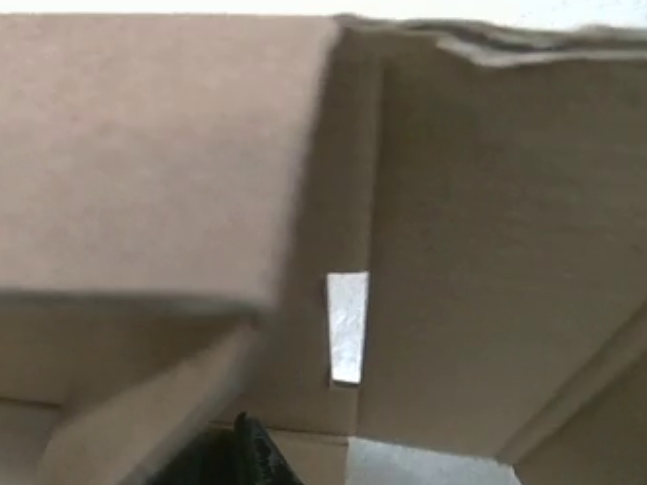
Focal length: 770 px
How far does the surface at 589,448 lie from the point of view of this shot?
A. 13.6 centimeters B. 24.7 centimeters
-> A. 13.6 centimeters
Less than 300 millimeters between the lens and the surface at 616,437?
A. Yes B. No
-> A. Yes
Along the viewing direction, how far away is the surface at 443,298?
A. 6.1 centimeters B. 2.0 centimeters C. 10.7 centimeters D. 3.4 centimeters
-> C. 10.7 centimeters
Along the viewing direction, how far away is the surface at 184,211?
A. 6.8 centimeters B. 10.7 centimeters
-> A. 6.8 centimeters
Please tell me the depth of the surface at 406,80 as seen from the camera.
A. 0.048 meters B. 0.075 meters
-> B. 0.075 meters
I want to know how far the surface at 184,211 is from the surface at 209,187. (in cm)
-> 0.3 centimeters
